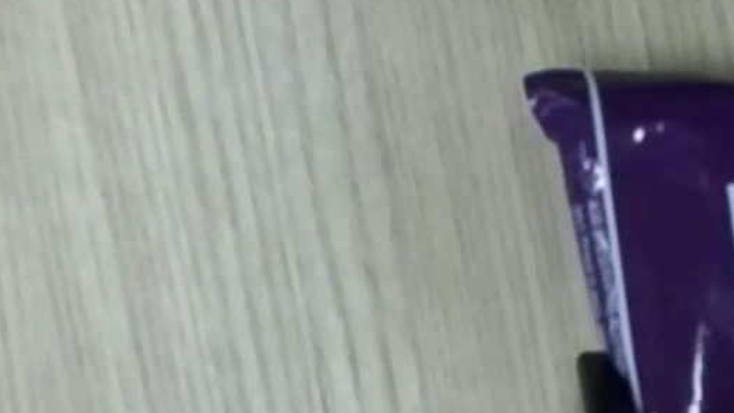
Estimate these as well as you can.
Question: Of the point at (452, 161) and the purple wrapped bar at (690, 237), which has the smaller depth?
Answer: The purple wrapped bar at (690, 237), I think.

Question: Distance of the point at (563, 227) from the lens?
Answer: 17.4 centimetres.

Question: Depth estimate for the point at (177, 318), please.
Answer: About 19.4 centimetres.

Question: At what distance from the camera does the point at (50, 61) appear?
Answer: 20.3 centimetres from the camera.

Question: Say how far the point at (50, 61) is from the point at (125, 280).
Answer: Looks like 4.2 centimetres.

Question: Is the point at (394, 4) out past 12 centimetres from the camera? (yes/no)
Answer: Yes

